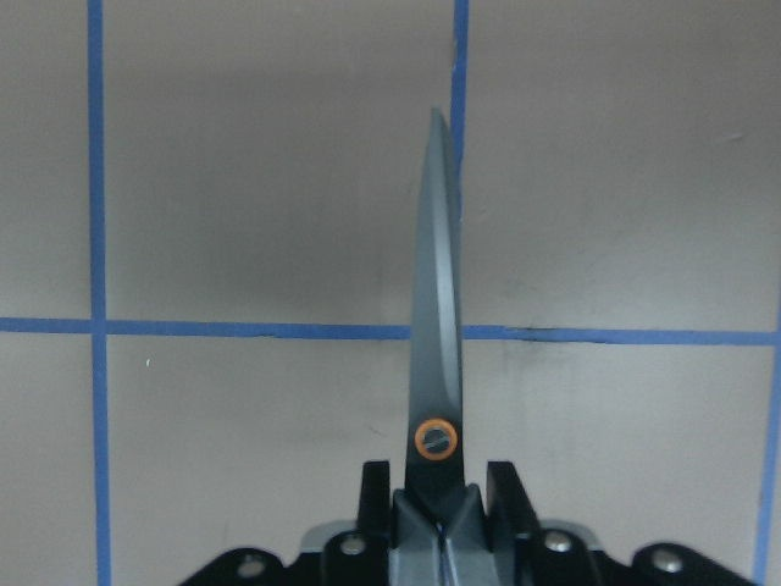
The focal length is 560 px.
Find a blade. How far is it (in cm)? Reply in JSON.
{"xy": [435, 481], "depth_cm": 14.7}
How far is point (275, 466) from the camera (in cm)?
39.6
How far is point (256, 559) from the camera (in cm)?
10.6
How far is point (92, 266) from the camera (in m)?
0.381
